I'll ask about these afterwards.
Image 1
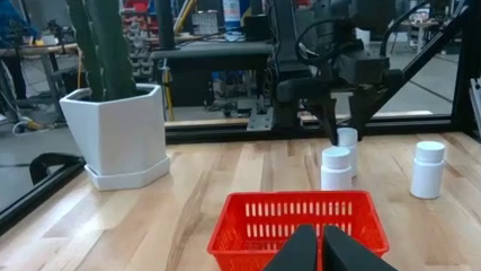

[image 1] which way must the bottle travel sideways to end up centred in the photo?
Left
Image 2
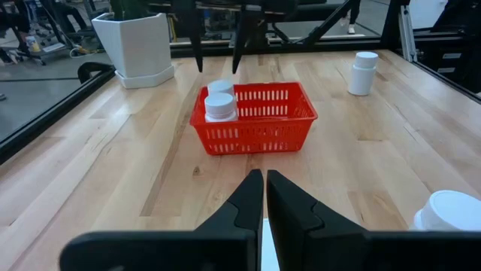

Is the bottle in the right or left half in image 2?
Right
